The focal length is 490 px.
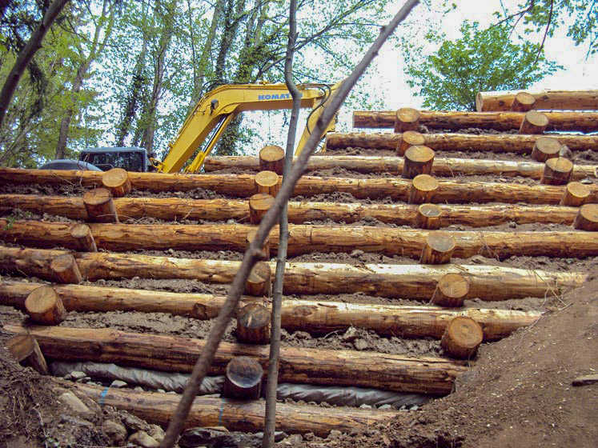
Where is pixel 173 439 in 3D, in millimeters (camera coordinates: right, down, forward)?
(-314, 539, 1229)

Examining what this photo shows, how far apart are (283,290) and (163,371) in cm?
133

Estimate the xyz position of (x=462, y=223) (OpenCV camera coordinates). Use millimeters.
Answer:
(1837, -5, 5539)

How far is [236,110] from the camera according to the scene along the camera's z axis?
8.70m

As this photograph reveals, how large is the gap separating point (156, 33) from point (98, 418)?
17785mm

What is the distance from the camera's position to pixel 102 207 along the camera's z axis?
5449 mm

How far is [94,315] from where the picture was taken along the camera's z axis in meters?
4.42

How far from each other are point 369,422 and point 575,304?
2.01 m

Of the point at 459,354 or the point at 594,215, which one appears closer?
the point at 459,354

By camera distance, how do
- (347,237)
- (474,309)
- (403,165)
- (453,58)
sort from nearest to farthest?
(474,309) < (347,237) < (403,165) < (453,58)

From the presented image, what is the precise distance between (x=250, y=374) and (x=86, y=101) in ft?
59.6

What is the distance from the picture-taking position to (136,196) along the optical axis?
6.13m

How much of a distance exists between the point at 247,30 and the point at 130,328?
54.7ft

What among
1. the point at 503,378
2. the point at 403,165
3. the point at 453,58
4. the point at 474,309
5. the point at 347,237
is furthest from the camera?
the point at 453,58

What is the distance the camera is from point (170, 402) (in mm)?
3639

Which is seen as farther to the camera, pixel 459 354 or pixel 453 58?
pixel 453 58

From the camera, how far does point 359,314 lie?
4.23 metres

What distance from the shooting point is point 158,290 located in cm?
463

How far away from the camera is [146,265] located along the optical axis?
4.85 meters

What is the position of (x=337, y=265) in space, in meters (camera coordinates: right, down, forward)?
(0.37, 0.39, 4.71)

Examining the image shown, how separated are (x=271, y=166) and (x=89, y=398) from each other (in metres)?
3.66

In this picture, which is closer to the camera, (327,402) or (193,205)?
(327,402)

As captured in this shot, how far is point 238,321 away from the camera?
3.90m
